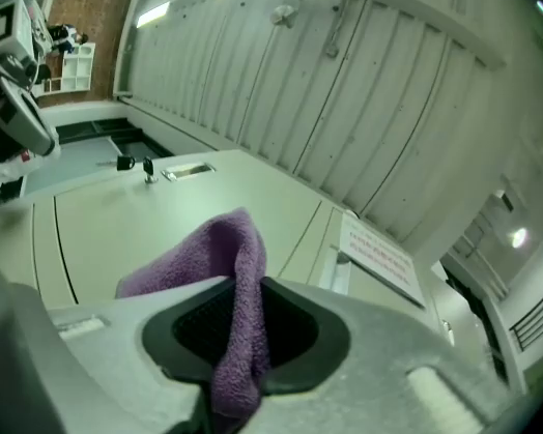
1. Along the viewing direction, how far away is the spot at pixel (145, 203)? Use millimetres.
Maybe 163 mm.
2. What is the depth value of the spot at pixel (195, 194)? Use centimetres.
The spot at pixel (195, 194) sits about 21.7 cm away.
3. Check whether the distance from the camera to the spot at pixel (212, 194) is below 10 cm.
no
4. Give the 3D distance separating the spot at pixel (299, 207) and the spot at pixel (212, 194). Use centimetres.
Somewhere around 16.9 cm.
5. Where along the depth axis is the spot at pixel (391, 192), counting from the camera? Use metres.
The spot at pixel (391, 192) sits about 1.184 m away.
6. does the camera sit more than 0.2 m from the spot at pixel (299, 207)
yes
